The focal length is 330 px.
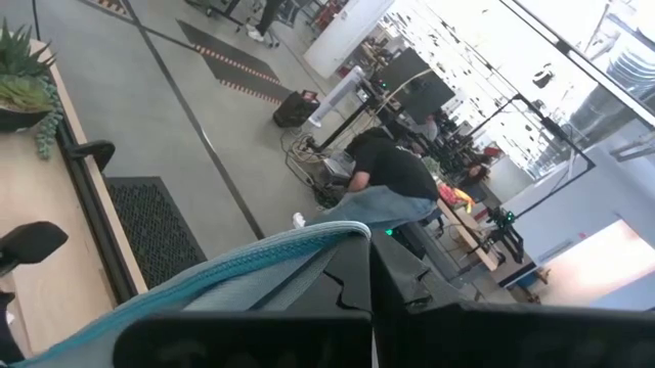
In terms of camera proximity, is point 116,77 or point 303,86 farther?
point 303,86

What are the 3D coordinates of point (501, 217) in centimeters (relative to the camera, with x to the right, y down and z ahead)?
(153.5, 27.5, 293.3)

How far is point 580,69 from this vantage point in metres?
3.66

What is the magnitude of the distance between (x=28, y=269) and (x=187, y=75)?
294.8 cm

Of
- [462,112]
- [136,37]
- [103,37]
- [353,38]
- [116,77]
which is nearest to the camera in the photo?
[116,77]

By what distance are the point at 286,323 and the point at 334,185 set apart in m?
3.40

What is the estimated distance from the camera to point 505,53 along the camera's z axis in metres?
4.25

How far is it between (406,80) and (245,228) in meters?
2.05

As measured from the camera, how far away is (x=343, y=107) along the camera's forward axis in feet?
14.98

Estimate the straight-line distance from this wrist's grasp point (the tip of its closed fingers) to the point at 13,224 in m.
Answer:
0.52

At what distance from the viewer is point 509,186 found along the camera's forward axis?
357.6 centimetres

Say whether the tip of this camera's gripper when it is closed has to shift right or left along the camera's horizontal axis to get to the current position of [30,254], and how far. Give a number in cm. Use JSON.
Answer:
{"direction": "left", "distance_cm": 26.6}

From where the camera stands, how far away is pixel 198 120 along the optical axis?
2602 millimetres

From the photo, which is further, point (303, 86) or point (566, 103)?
point (303, 86)

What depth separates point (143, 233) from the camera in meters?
0.87

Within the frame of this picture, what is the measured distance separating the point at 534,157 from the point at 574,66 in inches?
53.98

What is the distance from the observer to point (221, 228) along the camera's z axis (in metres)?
1.99

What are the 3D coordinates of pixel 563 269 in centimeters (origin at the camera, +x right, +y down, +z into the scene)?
(310.9, 110.3, 436.3)

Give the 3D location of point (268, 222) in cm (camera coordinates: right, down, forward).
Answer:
(-42.4, 25.3, 233.3)

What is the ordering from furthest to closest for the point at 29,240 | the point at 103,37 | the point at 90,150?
the point at 103,37 → the point at 90,150 → the point at 29,240

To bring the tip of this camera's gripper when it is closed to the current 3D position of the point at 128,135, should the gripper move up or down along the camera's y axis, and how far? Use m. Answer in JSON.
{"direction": "up", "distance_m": 0.325}

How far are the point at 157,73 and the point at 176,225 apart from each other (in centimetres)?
221.6

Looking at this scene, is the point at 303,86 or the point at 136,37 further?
the point at 303,86

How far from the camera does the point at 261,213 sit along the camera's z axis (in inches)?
92.58

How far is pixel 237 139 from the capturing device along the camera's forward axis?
9.266 ft

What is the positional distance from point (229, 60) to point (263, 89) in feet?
1.62

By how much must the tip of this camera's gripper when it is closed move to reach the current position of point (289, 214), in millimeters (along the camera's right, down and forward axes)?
(-323, 199, 2494)
